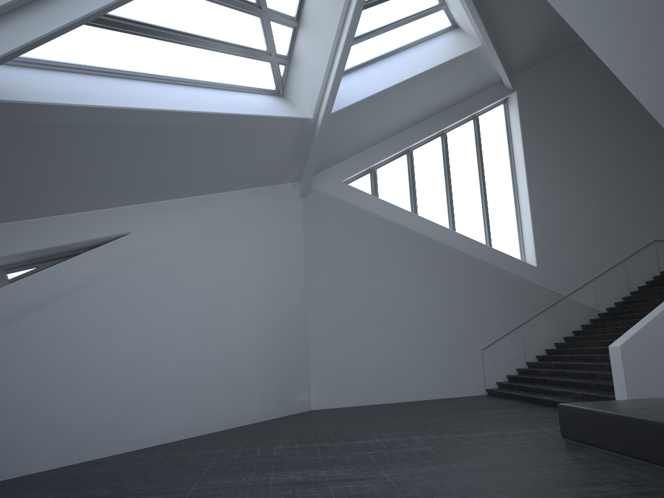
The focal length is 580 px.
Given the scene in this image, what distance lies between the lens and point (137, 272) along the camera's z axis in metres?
9.90

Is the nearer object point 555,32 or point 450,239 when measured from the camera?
point 450,239

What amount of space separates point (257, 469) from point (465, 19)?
42.5 ft

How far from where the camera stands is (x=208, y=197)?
39.8ft

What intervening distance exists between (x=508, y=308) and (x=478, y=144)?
5.39 metres

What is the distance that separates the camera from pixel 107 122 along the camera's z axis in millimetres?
8571

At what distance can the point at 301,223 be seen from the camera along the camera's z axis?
50.3ft

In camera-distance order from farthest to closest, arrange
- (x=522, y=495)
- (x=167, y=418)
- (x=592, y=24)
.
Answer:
1. (x=592, y=24)
2. (x=167, y=418)
3. (x=522, y=495)

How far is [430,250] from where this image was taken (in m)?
16.7

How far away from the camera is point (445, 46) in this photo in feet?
53.3

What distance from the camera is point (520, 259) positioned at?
60.6 feet

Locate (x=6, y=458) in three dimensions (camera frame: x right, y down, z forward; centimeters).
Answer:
(-423, 273, 747)

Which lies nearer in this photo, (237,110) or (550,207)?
(237,110)

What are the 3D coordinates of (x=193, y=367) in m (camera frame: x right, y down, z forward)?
(-2.62, 2.24, 10.87)

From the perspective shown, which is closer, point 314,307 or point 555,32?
point 314,307

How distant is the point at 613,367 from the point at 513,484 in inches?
205

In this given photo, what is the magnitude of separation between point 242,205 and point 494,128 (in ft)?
33.0

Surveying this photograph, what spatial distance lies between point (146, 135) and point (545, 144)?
1395cm

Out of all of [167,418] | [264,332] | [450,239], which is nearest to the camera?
[167,418]

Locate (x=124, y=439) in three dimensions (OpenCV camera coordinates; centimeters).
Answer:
(-332, 304, 920)

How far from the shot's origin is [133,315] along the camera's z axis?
970 centimetres

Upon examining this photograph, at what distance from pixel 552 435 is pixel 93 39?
9.22m

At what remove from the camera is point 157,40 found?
984cm
